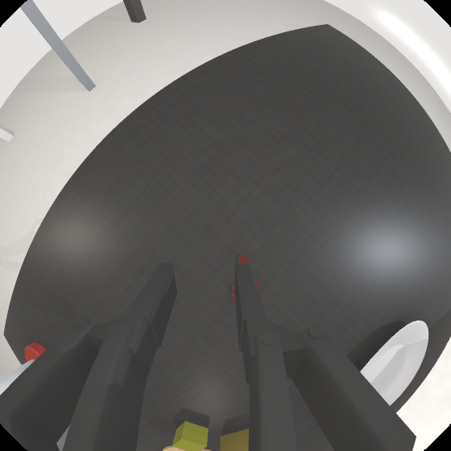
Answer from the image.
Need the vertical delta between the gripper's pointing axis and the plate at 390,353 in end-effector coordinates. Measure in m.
0.147 down
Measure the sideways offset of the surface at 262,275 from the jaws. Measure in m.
0.043 right
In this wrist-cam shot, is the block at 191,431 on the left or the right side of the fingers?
left
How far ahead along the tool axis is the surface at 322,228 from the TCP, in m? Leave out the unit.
0.059
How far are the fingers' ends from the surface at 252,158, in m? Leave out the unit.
0.114
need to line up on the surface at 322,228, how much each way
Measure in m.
0.100 right, then 0.010 up
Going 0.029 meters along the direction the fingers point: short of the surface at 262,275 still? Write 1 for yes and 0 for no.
1
